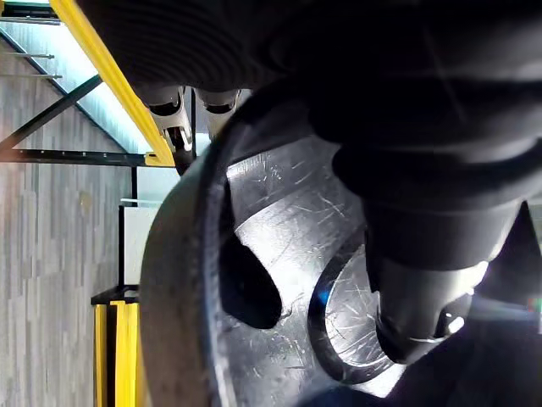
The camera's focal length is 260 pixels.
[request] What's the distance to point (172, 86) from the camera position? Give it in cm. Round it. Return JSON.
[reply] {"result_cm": 9}
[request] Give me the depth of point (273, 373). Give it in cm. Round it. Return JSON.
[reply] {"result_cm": 11}
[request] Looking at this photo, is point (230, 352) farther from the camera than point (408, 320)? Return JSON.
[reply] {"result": true}
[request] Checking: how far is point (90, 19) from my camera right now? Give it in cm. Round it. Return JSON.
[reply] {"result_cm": 6}
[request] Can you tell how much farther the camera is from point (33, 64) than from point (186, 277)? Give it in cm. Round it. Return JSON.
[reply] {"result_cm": 99}
